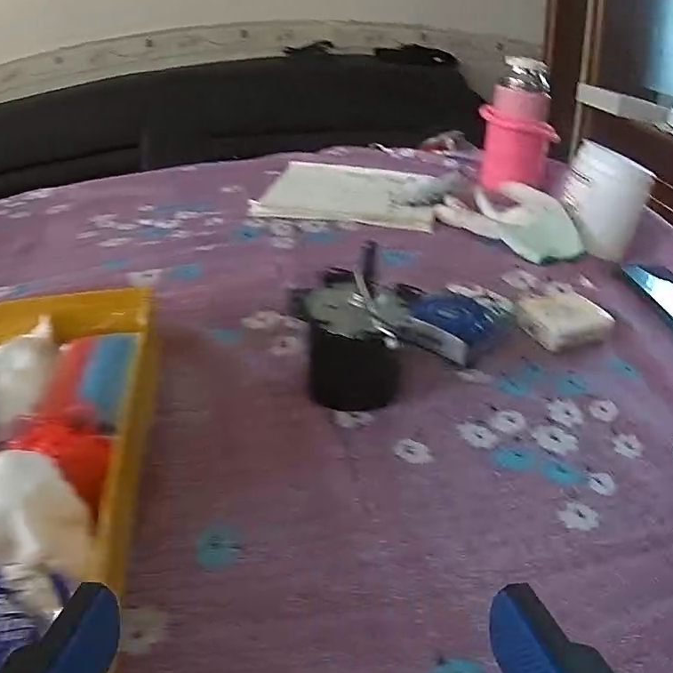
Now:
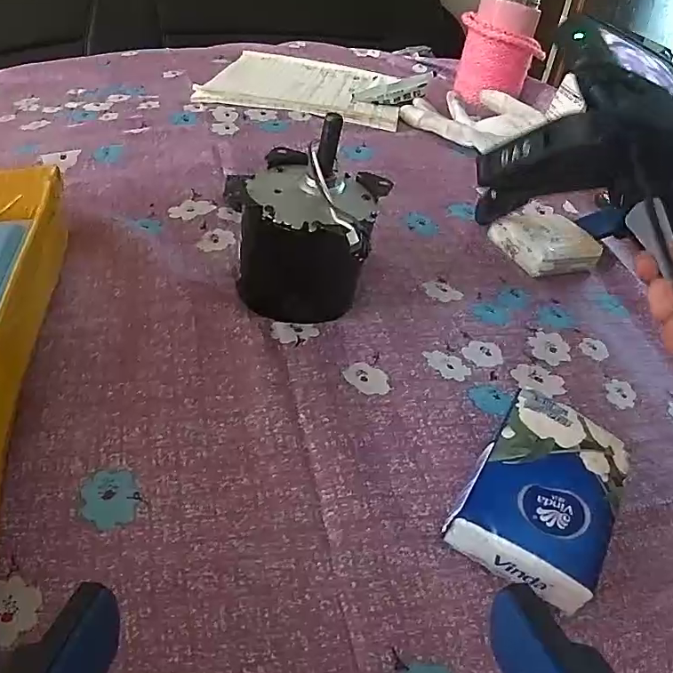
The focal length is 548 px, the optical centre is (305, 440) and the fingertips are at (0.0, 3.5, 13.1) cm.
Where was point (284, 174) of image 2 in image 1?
[335, 291]
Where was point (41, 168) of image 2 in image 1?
[135, 289]
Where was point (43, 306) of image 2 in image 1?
[152, 402]
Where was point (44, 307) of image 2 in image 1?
[153, 403]
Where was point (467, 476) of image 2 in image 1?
[495, 520]
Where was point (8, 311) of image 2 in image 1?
[131, 408]
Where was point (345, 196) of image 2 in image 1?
[385, 306]
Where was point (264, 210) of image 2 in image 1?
[321, 323]
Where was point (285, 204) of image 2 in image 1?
[338, 317]
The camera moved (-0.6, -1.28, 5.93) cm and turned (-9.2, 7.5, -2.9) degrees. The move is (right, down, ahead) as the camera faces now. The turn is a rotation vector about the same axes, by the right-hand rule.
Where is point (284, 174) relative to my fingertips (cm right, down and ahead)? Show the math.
Same point in image 1: (335, 291)
Lens distortion: too large to triangulate
Depth ≈ 22.4 cm
Right of the camera ≈ -0.9 cm
Down from the camera ≈ -11.9 cm
Offset = (right, down, depth) − fingertips = (-0.9, -11.9, 22.4) − (0.0, 3.5, 13.1) = (-0.9, -15.4, 9.3) cm
Between the fingers? no
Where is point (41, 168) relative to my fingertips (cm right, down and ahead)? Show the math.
Same point in image 1: (135, 289)
Lens distortion: too large to triangulate
Depth ≈ 23.3 cm
Right of the camera ≈ -13.6 cm
Down from the camera ≈ -14.0 cm
Offset = (right, down, depth) − fingertips = (-13.6, -14.0, 23.3) − (0.0, 3.5, 13.1) = (-13.6, -17.5, 10.2) cm
Between the fingers? no
